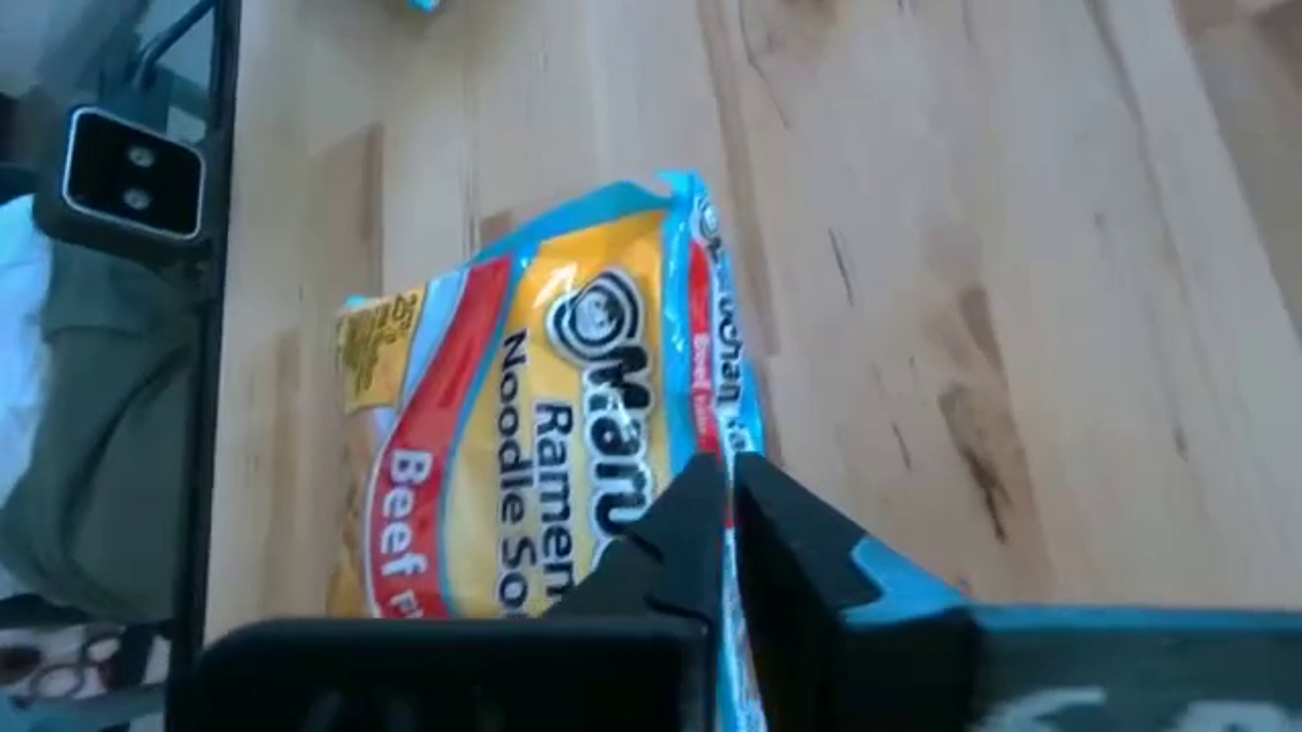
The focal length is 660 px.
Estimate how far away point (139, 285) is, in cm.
42.8
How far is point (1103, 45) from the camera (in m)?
0.132
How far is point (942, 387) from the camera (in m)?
0.135
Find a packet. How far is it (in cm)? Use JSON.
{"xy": [550, 377], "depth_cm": 13.5}
